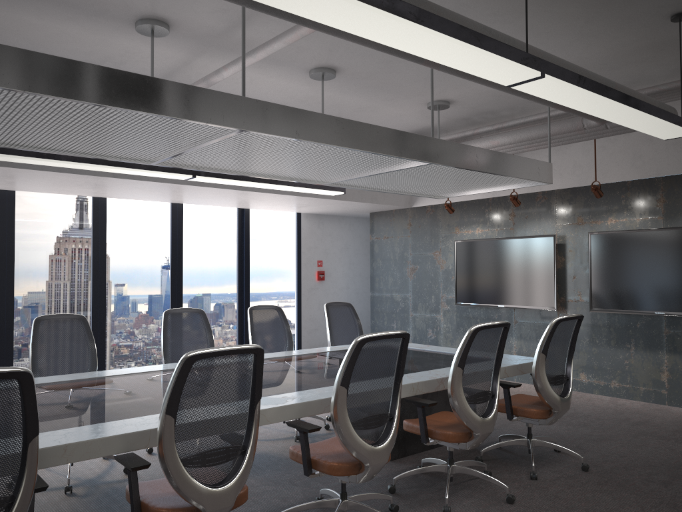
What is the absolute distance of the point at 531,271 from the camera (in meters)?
7.69

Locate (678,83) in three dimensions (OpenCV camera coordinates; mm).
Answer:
(3005, -1534, 5261)

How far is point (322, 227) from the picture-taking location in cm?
1072

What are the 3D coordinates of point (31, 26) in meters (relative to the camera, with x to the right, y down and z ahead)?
(-2.34, -1.73, 4.46)

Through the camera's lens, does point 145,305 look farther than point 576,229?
Yes

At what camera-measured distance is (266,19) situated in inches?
172

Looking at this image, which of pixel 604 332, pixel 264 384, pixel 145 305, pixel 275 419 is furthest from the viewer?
pixel 145 305

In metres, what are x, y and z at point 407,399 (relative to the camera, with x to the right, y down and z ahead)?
(0.44, 0.94, 3.89)

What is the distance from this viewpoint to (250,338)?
18.4 feet

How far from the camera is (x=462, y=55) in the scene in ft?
8.74

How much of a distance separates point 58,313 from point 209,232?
2.51 metres

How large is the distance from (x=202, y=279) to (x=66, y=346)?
15.4 feet

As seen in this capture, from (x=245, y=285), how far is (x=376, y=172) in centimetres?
527

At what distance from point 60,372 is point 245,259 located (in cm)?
527

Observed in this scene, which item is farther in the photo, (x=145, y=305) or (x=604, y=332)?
(x=145, y=305)

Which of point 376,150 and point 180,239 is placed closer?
point 376,150

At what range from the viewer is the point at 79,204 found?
8118 mm

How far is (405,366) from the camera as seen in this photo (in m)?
4.61

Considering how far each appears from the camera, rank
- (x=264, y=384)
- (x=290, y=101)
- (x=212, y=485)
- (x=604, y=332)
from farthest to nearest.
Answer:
(x=604, y=332)
(x=290, y=101)
(x=264, y=384)
(x=212, y=485)

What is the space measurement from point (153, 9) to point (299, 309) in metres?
6.75

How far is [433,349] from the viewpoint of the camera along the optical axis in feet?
18.3

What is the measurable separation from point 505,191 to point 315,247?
3.72 m

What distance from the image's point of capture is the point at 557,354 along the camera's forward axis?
14.8ft
